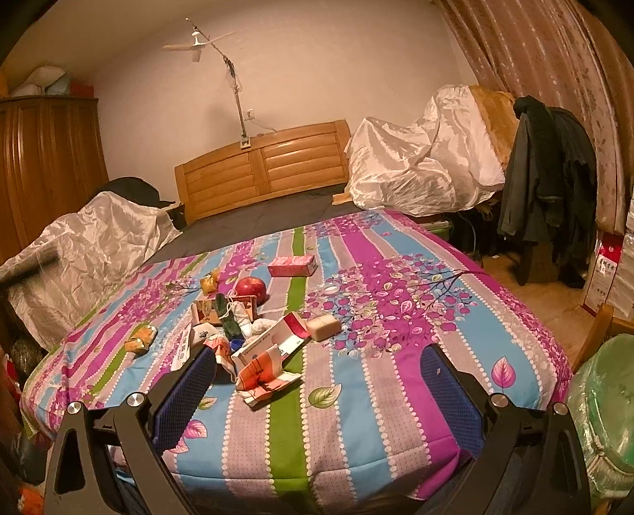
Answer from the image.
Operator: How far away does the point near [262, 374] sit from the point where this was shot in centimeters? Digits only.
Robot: 34.9
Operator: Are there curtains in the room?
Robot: Yes, patterned brownish curtains hang on the right side.
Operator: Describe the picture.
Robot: A bedroom with a bed under a colorful striped and floral cover, with small items piled on it, and a wardrobe, draped furniture and curtains around it.
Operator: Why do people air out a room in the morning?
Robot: They do it to let in fresh air and clear out stale air and moisture.
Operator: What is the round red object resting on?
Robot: It is resting on the colorful bedspread.
